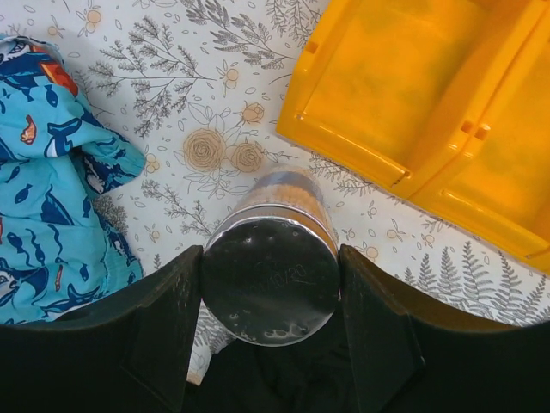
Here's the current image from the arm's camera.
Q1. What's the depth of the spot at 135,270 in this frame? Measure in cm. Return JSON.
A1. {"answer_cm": 31.5}

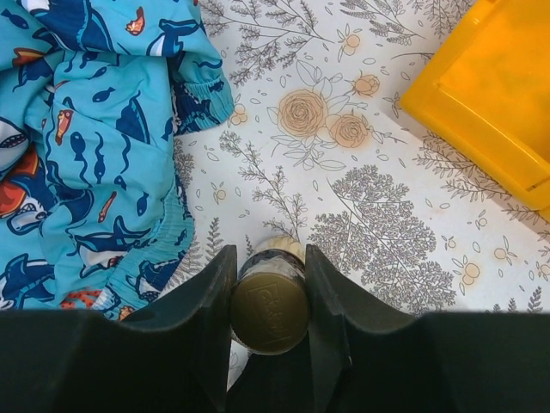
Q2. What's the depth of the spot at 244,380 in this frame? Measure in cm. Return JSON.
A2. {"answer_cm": 23.6}

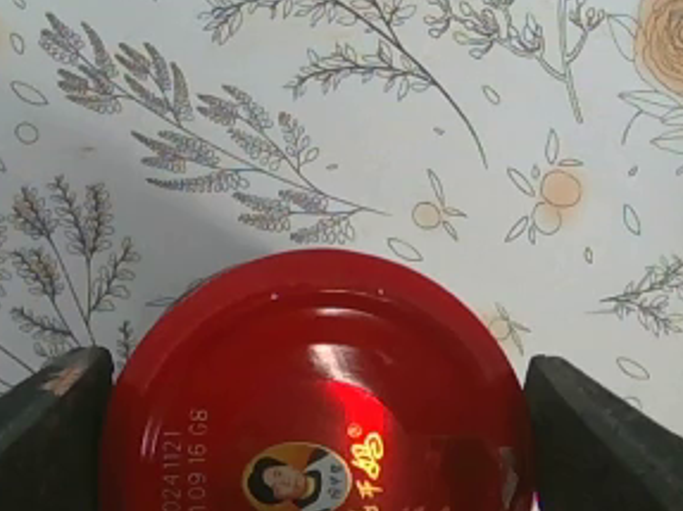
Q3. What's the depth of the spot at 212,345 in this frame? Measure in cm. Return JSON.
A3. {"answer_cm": 13.0}

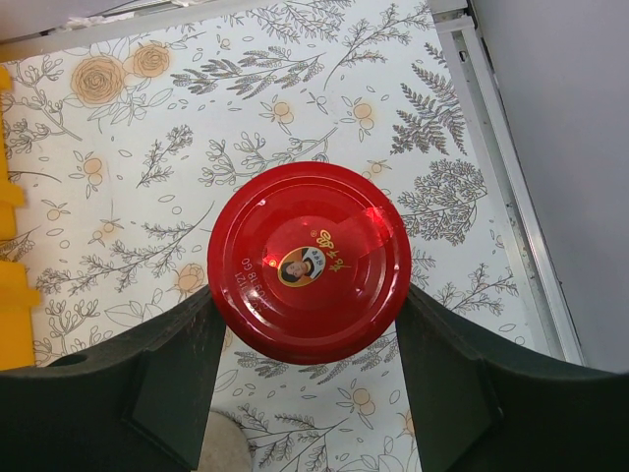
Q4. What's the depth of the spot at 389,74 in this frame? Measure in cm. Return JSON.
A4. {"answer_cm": 27.9}

